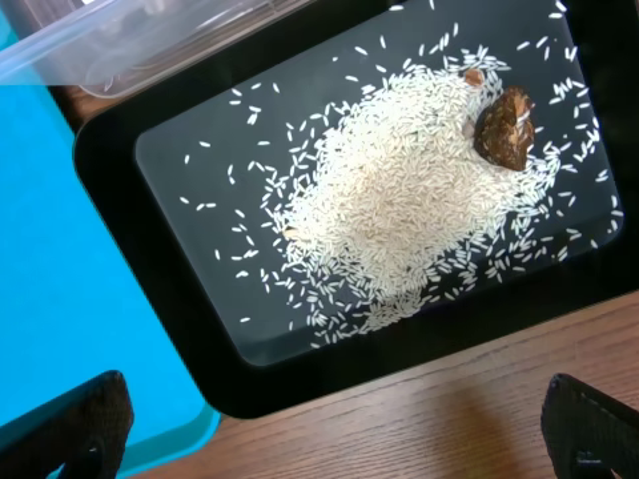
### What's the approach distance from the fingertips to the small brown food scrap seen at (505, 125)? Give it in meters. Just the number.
0.135

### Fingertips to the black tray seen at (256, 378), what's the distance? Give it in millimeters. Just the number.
199

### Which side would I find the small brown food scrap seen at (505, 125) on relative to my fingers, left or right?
right

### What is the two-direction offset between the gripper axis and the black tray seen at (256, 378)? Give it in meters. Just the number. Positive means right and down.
(-0.052, 0.128)

